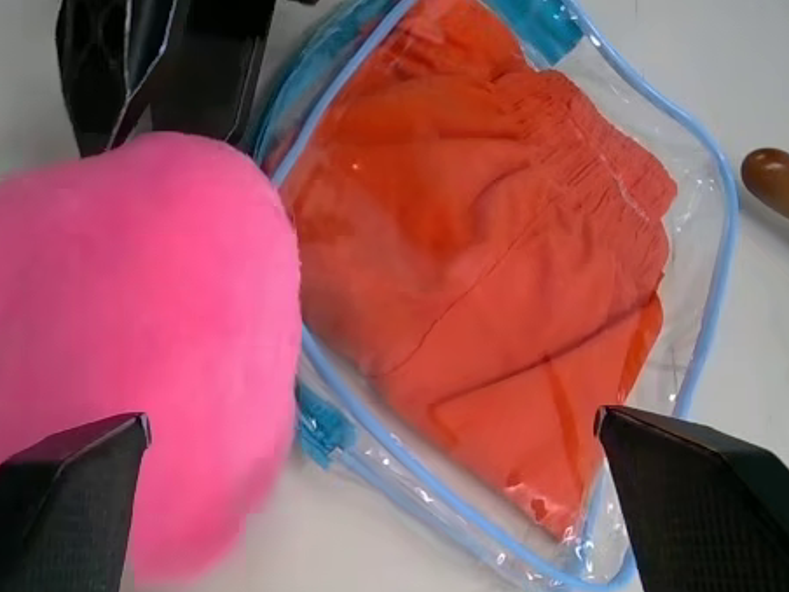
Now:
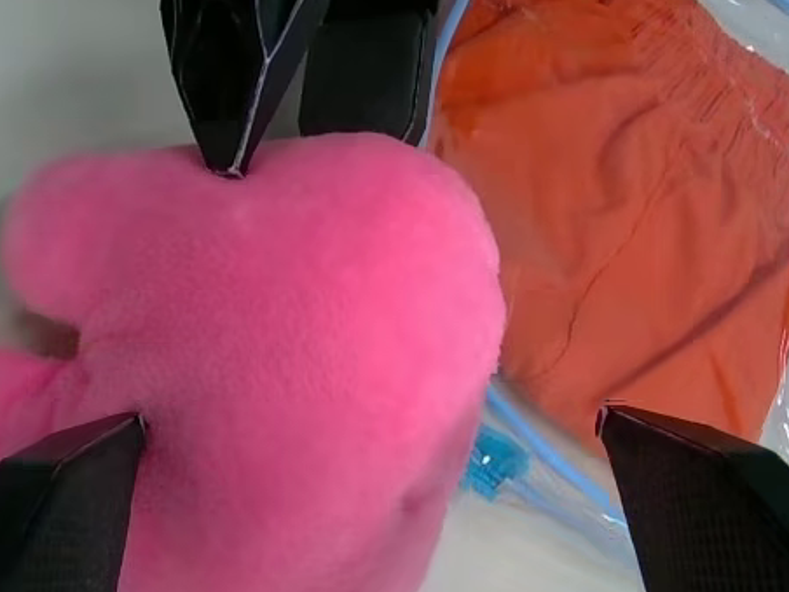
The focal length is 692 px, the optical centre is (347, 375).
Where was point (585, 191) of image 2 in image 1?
[452, 228]
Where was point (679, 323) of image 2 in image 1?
[527, 349]
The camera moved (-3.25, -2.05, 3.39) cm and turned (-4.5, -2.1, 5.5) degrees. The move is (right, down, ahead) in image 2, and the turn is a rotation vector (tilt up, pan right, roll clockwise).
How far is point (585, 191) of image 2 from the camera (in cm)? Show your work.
In image 1: (452, 228)
Lens distortion: small
Without the rotation = (452, 228) rotated by (4.5, 2.1, -5.5) degrees = (463, 158)
Parallax in x = 463 - 585 = -122 px
Pixels from centre = 463 - 347 = 116 px
Depth = (focal length * move right - pixels from centre * move ahead) / parallax = (692 * (-3.25) - 116 * 3.39) / (-122) = (-2249 - 393.24) / (-122) = -2642.24 / (-122) = 21.7 cm
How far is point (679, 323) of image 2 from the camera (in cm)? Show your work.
In image 1: (527, 349)
Lens distortion: small
Without the rotation = (527, 349) rotated by (4.5, 2.1, -5.5) degrees = (550, 275)
Parallax in x = 550 - 679 = -129 px
Pixels from centre = 550 - 347 = 203 px
Depth = (focal length * move right - pixels from centre * move ahead) / parallax = (692 * (-3.25) - 203 * 3.39) / (-129) = (-2249 - 688.17) / (-129) = -2937.17 / (-129) = 22.8 cm
